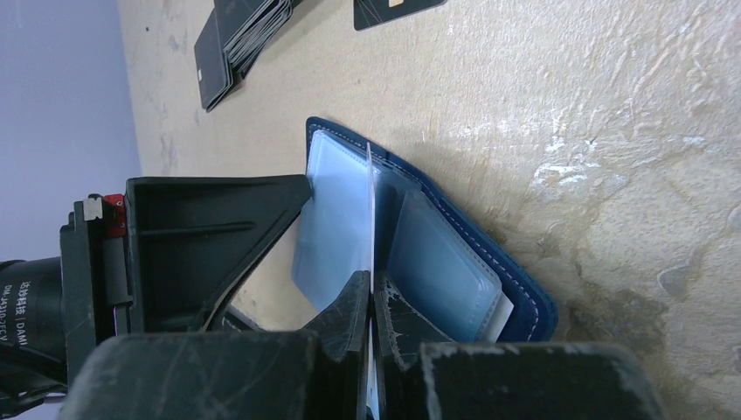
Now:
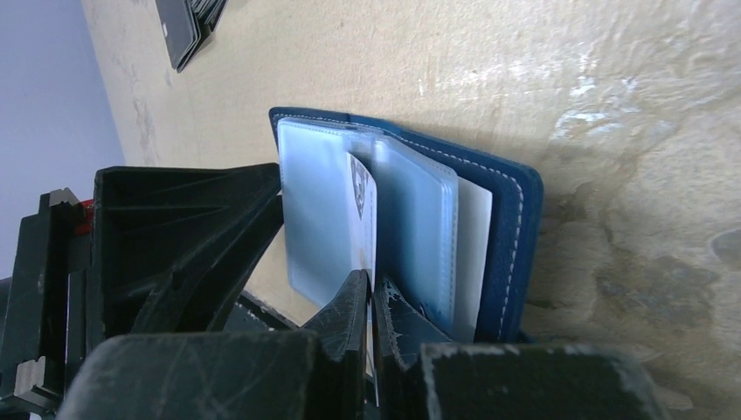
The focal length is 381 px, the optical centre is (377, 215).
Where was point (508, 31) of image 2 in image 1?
[496, 97]
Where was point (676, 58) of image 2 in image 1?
[625, 126]
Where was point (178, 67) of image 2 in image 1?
[208, 108]
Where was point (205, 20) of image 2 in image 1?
[238, 69]
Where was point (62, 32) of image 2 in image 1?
[102, 71]
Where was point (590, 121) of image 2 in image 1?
[561, 172]
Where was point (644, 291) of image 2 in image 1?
[609, 321]
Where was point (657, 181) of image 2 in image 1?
[616, 224]
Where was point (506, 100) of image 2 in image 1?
[494, 152]
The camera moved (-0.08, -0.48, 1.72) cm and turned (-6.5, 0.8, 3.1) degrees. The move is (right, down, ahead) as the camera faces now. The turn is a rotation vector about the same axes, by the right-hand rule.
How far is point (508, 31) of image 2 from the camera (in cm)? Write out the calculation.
Same point in image 1: (496, 97)
Lens distortion: small
With the camera's turn undone = (496, 97) rotated by (6.5, -0.8, -3.1) degrees = (487, 42)
Parallax in x = 487 − 508 = -21 px
Pixels from centre = 487 − 377 = 110 px
Depth = (focal length × move right − pixels from centre × move ahead) / parallax = (381 × (-0.08) − 110 × 1.72) / (-21) = (-30.48 − 189.2) / (-21) = -219.68 / (-21) = 10.5 cm
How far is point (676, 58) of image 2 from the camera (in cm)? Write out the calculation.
Same point in image 1: (625, 126)
Lens distortion: small
With the camera's turn undone = (625, 126) rotated by (6.5, -0.8, -3.1) degrees = (620, 66)
Parallax in x = 620 − 676 = -56 px
Pixels from centre = 620 − 377 = 243 px
Depth = (focal length × move right − pixels from centre × move ahead) / parallax = (381 × (-0.08) − 243 × 1.72) / (-56) = (-30.48 − 417.96) / (-56) = -448.44 / (-56) = 8.0 cm
